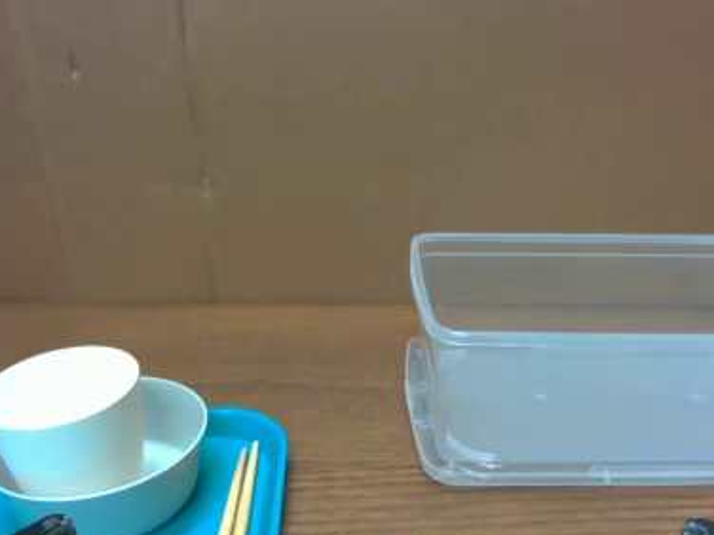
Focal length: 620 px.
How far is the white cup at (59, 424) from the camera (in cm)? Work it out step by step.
Actual span: about 7.9 cm
Endpoints: (55, 351), (64, 495)
Apparent span = sqrt((64 - 55)^2 + (495 - 351)^2) = 144 px
Distance = focal length * actual span / apparent span = 620 * 7.9 / 144 = 34.0 cm
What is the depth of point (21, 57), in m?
0.535
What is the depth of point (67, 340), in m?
0.567
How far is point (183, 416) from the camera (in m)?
0.395
